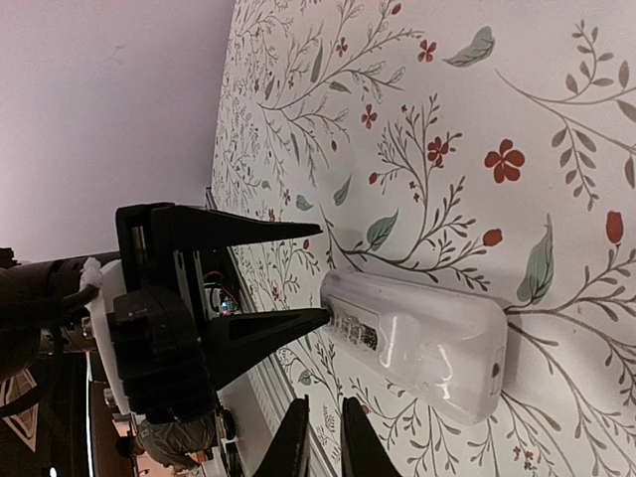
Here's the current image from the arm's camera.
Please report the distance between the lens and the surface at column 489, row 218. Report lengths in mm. 120 mm or so.
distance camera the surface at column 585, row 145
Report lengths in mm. Close to 82 mm.
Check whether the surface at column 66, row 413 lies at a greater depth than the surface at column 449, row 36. yep
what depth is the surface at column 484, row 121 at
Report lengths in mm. Roughly 117 mm from the viewpoint.
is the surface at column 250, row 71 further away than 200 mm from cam yep
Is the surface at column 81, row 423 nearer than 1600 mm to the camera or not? nope
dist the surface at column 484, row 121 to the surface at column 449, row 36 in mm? Roughly 45 mm in a straight line.
